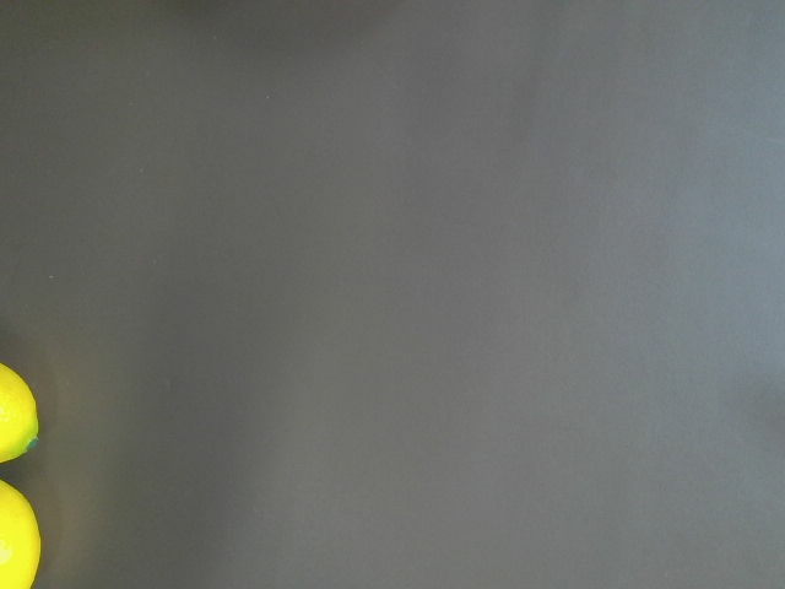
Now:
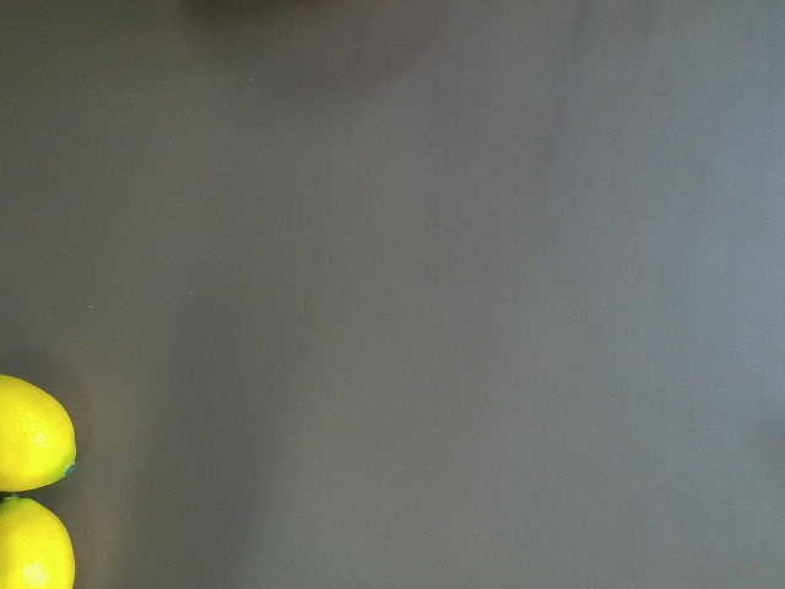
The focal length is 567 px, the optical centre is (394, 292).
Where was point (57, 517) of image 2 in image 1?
[20, 493]
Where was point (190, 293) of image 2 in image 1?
[155, 261]
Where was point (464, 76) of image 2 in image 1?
[438, 32]
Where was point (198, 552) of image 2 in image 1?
[168, 527]
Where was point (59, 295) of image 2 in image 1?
[16, 264]
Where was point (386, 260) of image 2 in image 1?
[359, 224]
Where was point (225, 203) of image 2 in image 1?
[189, 166]
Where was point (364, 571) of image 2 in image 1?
[340, 542]
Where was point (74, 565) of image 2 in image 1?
[39, 542]
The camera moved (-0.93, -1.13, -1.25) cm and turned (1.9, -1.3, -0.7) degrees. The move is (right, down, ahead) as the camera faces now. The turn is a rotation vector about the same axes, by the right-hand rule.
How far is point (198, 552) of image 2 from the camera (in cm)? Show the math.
In image 1: (168, 527)
Lens distortion: small
With the camera's turn undone = (168, 527) rotated by (-1.9, 1.3, 0.7) degrees = (177, 544)
Shift in x = 177 - 198 = -21 px
Pixels from centre = 177 - 394 = -217 px
Depth = (focal length × move right - pixels from centre × move ahead) / shift = (567 × (-0.93) - (-217) × (-1.25)) / (-21) = (-527.31 - 271.25) / (-21) = -798.56 / (-21) = 38.0 cm
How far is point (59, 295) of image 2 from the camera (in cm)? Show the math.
In image 1: (16, 264)
Lens distortion: small
With the camera's turn undone = (16, 264) rotated by (-1.9, 1.3, 0.7) degrees = (35, 279)
Shift in x = 35 - 59 = -24 px
Pixels from centre = 35 - 394 = -359 px
Depth = (focal length × move right - pixels from centre × move ahead) / shift = (567 × (-0.93) - (-359) × (-1.25)) / (-24) = (-527.31 - 448.75) / (-24) = -976.06 / (-24) = 40.7 cm
